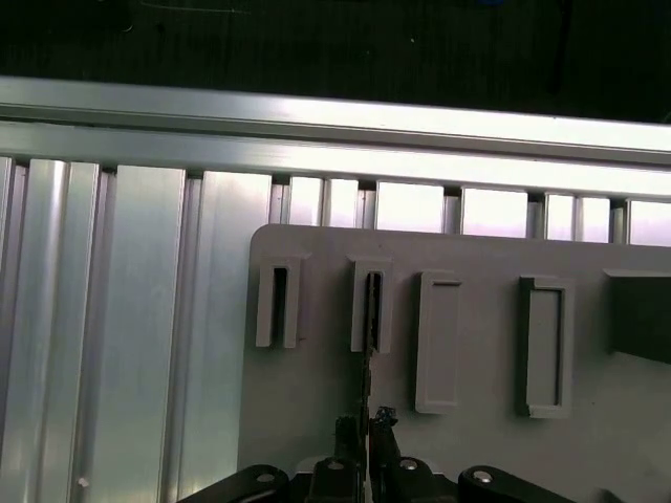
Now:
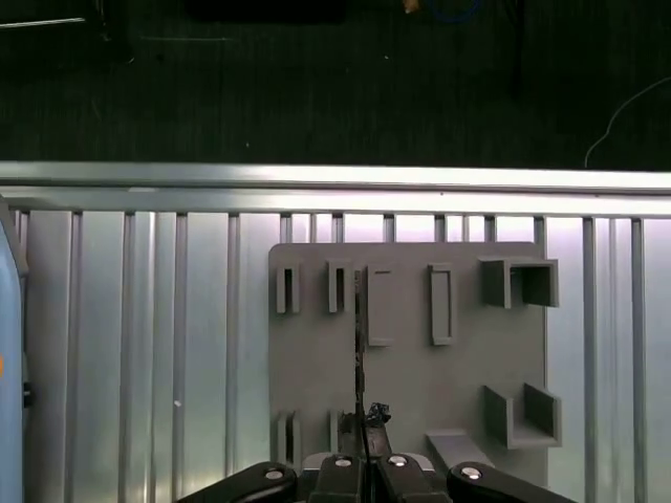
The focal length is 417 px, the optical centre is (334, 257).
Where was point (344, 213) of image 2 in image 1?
[379, 180]
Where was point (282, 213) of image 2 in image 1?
[276, 174]
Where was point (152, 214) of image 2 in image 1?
[59, 164]
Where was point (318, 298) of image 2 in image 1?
[329, 322]
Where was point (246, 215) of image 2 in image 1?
[216, 174]
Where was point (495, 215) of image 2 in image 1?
[627, 198]
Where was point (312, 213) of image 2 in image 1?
[326, 177]
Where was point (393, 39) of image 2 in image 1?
[422, 21]
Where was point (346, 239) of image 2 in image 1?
[380, 224]
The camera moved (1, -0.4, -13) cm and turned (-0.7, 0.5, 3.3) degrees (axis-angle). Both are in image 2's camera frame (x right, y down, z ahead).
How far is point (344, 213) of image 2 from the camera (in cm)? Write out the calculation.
Match in image 1: (379, 180)
Lens distortion: small
Without the rotation = (379, 180) rotated by (0.7, -0.5, -3.3) degrees = (371, 172)
Disparity in y = 172 - 213 = -41 px
Pixels from centre = 172 - 257 = -85 px
Depth = (focal length · move down - pixels from centre · move ahead) / disparity = (417 · (-0.4) - (-85) · (-13)) / (-41) = (-166.8 - 1105) / (-41) = -1271.8 / (-41) = 31.0 cm
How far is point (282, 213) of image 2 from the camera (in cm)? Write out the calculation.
Match in image 1: (276, 174)
Lens distortion: small
Without the rotation = (276, 174) rotated by (0.7, -0.5, -3.3) degrees = (267, 172)
Disparity in y = 172 - 213 = -41 px
Pixels from centre = 172 - 257 = -85 px
Depth = (focal length · move down - pixels from centre · move ahead) / disparity = (417 · (-0.4) - (-85) · (-13)) / (-41) = (-166.8 - 1105) / (-41) = -1271.8 / (-41) = 31.0 cm
